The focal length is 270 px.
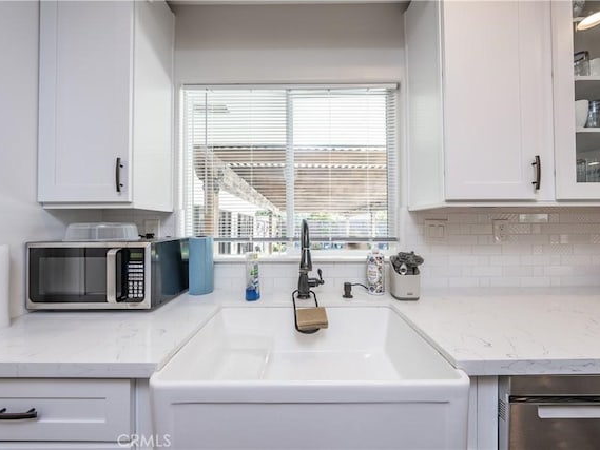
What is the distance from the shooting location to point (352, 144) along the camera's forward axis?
1601 millimetres

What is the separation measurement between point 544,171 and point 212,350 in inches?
61.9

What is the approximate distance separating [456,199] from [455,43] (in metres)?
0.66

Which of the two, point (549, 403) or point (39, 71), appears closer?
point (549, 403)

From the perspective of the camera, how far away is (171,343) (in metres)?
0.84

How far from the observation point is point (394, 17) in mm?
1532

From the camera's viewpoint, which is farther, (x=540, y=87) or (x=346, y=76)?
(x=346, y=76)

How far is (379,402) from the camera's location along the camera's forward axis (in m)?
0.68

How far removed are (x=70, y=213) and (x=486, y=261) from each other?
2187 millimetres

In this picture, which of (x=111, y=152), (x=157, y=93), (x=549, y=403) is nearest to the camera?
(x=549, y=403)

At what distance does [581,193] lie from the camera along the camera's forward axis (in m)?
1.19

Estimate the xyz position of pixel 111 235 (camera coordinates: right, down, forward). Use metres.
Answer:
(-0.90, 0.05, 1.29)

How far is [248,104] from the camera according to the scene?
1.61 metres

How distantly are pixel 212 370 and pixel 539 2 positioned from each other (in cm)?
202

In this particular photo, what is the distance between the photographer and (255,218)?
1.60 meters

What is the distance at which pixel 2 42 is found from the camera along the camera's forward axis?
1025 mm

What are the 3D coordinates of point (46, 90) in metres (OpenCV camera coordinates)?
(-1.07, -0.57, 1.14)

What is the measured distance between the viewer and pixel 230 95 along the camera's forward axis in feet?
5.27

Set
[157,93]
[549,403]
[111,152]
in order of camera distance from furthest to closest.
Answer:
[157,93] > [111,152] > [549,403]

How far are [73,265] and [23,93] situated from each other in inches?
28.4

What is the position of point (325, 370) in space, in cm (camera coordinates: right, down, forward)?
(10, 60, 111)

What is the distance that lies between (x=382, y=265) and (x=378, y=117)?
86cm

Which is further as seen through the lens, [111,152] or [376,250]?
[376,250]
